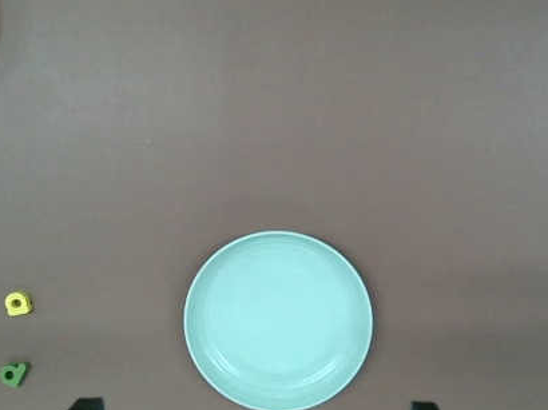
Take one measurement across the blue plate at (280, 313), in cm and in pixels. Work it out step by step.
Actual size ≈ 19.9 cm
Edges: (185, 321), (372, 321)
Apparent size = 372 - 185 = 187 px
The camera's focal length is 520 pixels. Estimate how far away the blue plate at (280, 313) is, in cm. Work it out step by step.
Distance = focal length · actual size / apparent size = 520 · 19.9 / 187 = 55.3 cm
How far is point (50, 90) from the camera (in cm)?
54.6
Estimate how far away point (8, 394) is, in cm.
59.3
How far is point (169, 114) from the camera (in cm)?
54.4
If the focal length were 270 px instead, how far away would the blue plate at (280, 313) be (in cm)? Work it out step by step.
Distance = focal length · actual size / apparent size = 270 · 19.9 / 187 = 28.7 cm
